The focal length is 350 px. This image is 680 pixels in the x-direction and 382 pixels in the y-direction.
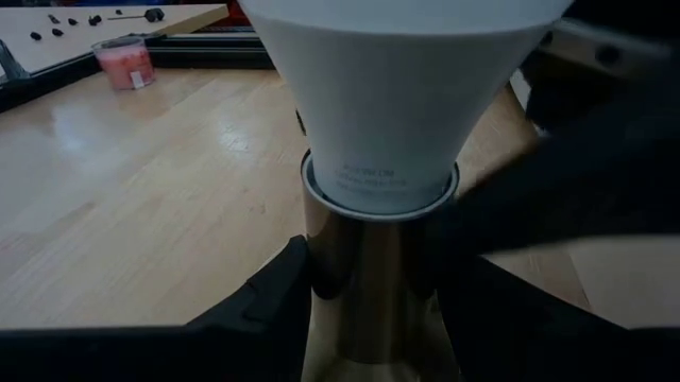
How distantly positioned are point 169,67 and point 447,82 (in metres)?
0.441

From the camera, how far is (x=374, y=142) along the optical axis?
60 mm

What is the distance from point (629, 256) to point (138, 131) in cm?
32.8

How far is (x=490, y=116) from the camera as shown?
270mm

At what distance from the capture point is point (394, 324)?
0.094 m

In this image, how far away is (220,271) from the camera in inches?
6.12

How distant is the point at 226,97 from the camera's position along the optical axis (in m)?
0.326

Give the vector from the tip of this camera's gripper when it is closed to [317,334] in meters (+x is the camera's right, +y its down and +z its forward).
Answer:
(-0.019, 0.028, 0.003)

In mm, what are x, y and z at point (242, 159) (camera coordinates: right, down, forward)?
(-68, -23, 233)

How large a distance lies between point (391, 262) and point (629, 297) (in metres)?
0.120

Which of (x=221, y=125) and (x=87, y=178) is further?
(x=221, y=125)

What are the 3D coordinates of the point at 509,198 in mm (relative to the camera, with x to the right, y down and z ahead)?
(33, 1, 68)

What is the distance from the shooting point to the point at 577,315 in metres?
0.062

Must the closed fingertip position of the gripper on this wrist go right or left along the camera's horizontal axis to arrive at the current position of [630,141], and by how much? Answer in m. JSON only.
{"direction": "right", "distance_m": 0.037}

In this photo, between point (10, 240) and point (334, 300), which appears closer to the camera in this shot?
point (334, 300)

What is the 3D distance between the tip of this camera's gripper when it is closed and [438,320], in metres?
0.036

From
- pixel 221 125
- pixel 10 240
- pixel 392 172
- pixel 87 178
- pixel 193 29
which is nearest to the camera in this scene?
pixel 392 172

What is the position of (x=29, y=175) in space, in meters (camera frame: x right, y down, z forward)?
(-0.211, -0.012, 0.229)

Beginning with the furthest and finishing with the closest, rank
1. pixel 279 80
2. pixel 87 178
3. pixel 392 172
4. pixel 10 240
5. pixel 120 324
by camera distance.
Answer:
pixel 279 80
pixel 87 178
pixel 10 240
pixel 120 324
pixel 392 172

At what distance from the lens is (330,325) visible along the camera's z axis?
101 millimetres

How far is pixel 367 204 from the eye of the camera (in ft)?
0.232

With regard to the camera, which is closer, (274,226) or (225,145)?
(274,226)

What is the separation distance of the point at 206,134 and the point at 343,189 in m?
0.227

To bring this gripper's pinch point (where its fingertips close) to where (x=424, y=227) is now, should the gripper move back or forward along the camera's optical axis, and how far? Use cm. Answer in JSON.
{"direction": "back", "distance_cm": 3.5}

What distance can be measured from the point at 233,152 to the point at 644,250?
23.8 cm

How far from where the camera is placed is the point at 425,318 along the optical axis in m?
0.105

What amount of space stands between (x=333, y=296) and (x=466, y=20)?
0.234ft
